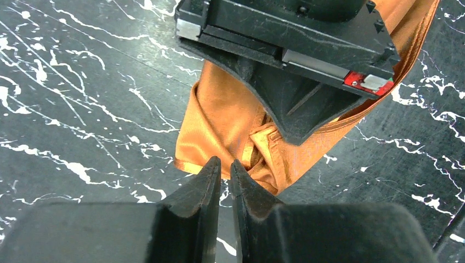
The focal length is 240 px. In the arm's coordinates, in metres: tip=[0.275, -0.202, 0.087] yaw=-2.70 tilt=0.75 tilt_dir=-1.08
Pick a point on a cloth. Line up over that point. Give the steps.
Cloth: at (228, 131)
Going straight down, the gripper lands at: (228, 145)
Offset right in the picture ≈ -0.001 m
Offset up in the picture ≈ 0.013 m
Picture right, in the arm's axes = (cos(yaw), sin(yaw)) = (cos(-2.70), sin(-2.70)) = (-0.904, -0.427)
Picture up, in the arm's axes = (-sin(yaw), cos(yaw)) = (0.427, -0.904)
Move = offset right × picture right + offset up × picture up = -0.001 × (-0.904, -0.427) + 0.013 × (0.427, -0.904) = (0.006, -0.011) m
Target = tip + move = (0.275, -0.202) + (0.006, -0.011) = (0.281, -0.213) m
Length of the move = √(0.006² + (-0.011)²) = 0.013 m
Lined up to begin with (within 0.02 m)? 0.013 < 0.02, so yes
